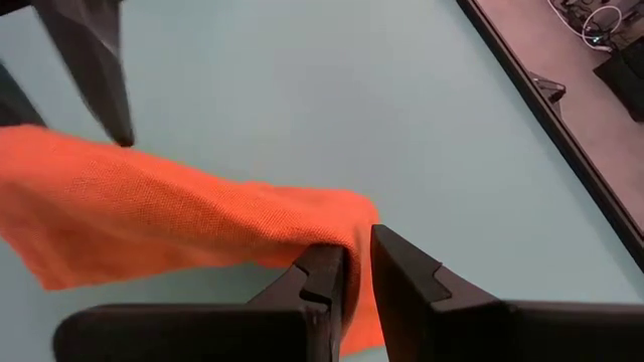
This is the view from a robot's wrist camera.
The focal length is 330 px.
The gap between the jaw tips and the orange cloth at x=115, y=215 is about 7.3 cm.
